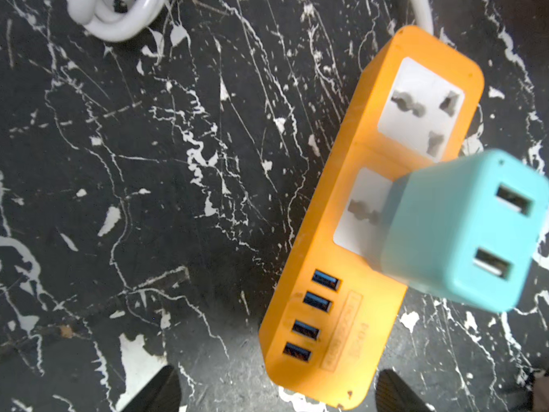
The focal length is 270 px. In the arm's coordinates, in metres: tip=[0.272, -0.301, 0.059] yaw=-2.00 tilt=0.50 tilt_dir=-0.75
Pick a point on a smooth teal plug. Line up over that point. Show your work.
Smooth teal plug: at (463, 216)
Going straight down, the gripper lands at: (274, 362)
Gap right in the picture ≈ 0.045 m
Gap up in the picture ≈ 0.053 m
Picture right, in the arm's axes = (cos(yaw), sin(yaw)) = (cos(-2.00), sin(-2.00)) = (-0.416, -0.909)
Picture up, in the arm's axes = (-sin(yaw), cos(yaw)) = (0.909, -0.416)
Move = gap right × picture right + gap up × picture up = 0.045 × (-0.416, -0.909) + 0.053 × (0.909, -0.416) = (0.029, -0.063) m
Target = tip + move = (0.272, -0.301) + (0.029, -0.063) = (0.301, -0.364) m
Distance to move = √(0.029² + (-0.063)²) = 0.069 m
Already lined up (within 0.02 m)? 0.069 ≥ 0.02, so no
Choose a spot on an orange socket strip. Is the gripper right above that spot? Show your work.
Orange socket strip: at (333, 309)
Going straight down, the gripper lands at: (274, 362)
Gap right in the picture ≈ 0.025 m
Gap up in the picture ≈ 0.019 m
Picture right, in the arm's axes = (cos(yaw), sin(yaw)) = (cos(-2.00), sin(-2.00)) = (-0.416, -0.909)
Picture up, in the arm's axes = (-sin(yaw), cos(yaw)) = (0.909, -0.416)
Move = gap right × picture right + gap up × picture up = 0.025 × (-0.416, -0.909) + 0.019 × (0.909, -0.416) = (0.007, -0.031) m
Target = tip + move = (0.272, -0.301) + (0.007, -0.031) = (0.279, -0.332) m
Distance to move = √(0.007² + (-0.031)²) = 0.032 m
Lined up (within 0.02 m)? 0.032 ≥ 0.02, so no
